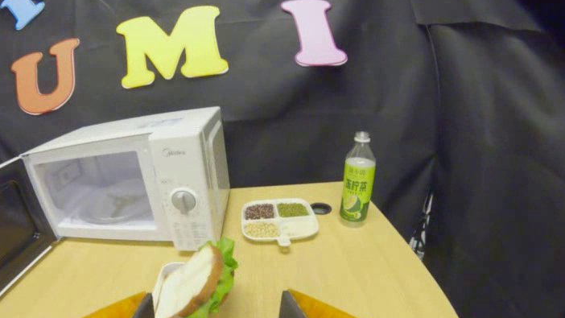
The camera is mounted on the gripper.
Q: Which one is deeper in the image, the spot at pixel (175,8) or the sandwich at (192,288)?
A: The spot at pixel (175,8).
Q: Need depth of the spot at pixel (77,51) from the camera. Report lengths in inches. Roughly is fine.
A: 25 in.
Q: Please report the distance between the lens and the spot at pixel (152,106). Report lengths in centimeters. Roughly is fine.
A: 74 cm.
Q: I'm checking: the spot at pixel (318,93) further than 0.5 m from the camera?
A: Yep.
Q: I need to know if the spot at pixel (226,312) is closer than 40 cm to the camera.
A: Yep.
